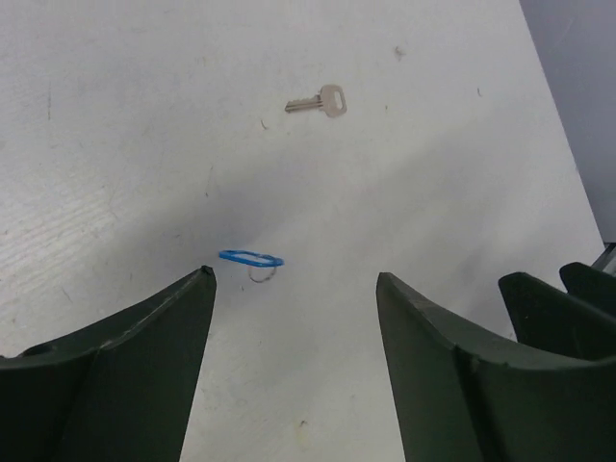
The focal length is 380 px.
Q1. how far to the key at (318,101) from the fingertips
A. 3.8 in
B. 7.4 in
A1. B

